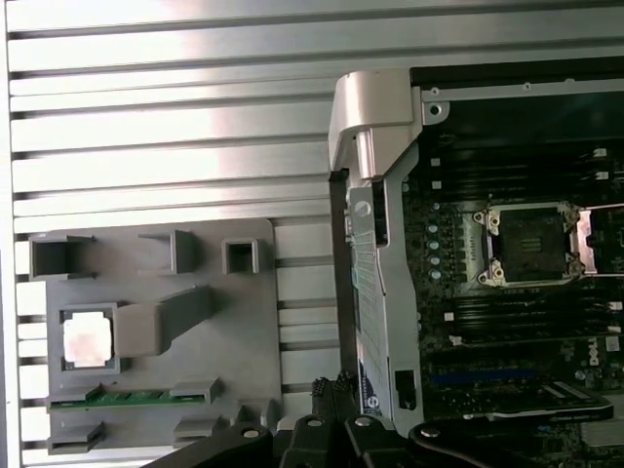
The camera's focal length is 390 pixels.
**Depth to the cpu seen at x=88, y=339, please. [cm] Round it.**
35 cm

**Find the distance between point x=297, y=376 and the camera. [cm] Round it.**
37 cm

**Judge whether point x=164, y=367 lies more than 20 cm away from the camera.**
yep

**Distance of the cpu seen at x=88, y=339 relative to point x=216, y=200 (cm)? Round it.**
17 cm

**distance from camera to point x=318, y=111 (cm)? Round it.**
37 cm

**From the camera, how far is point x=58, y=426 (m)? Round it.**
0.36 m

